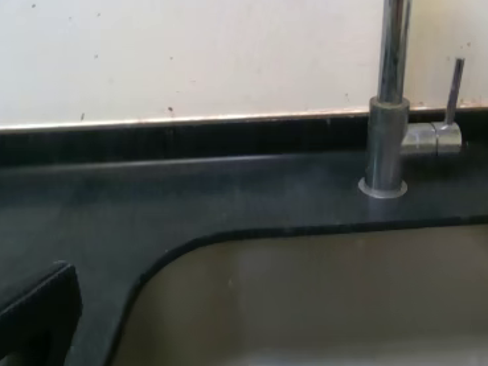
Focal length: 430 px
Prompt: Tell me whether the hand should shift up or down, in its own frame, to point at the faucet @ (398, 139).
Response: Down

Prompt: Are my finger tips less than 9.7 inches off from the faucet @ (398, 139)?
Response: No

